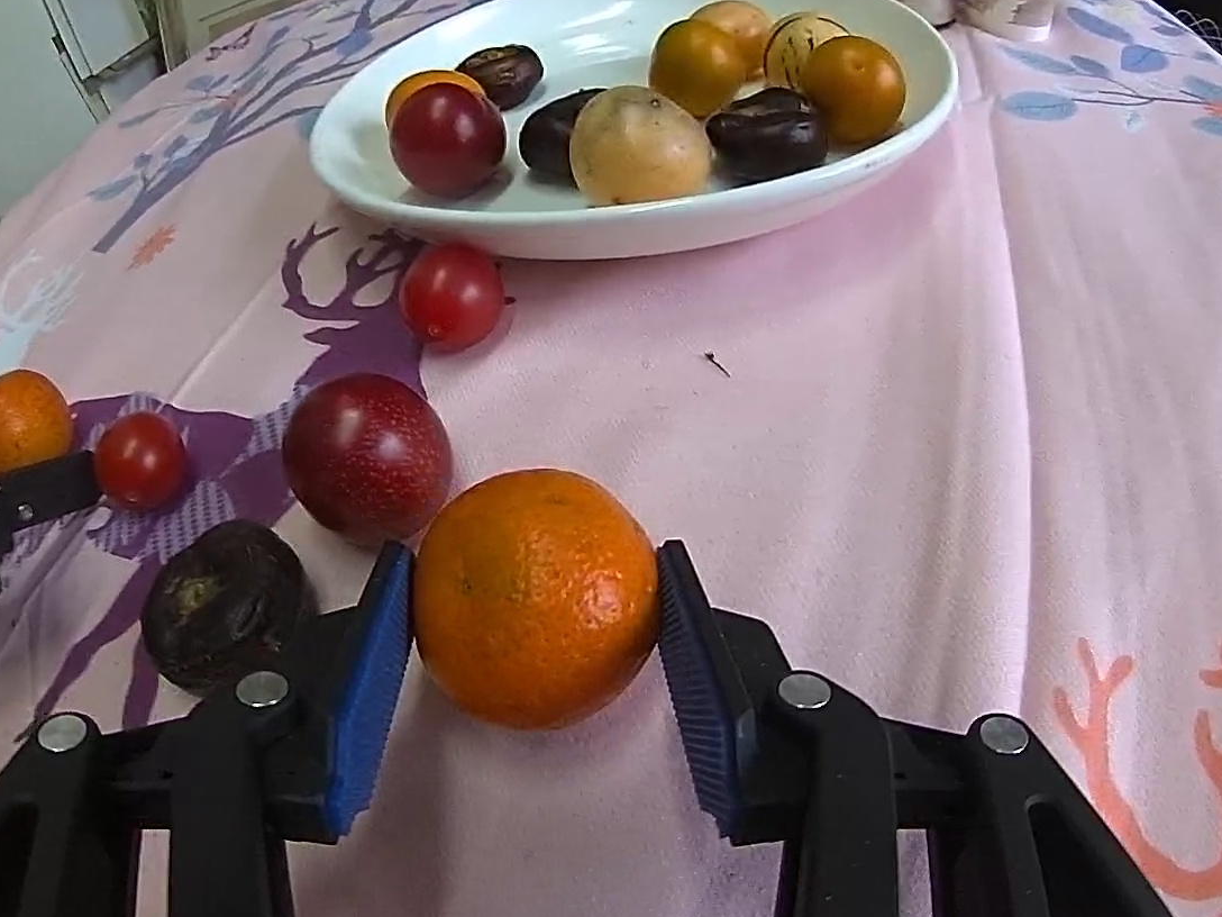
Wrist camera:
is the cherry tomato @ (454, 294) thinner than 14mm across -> no
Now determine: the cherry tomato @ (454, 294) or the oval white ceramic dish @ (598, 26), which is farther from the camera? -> The farther one is the oval white ceramic dish.
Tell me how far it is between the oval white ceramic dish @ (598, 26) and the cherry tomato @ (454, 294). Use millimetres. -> I get 230mm.
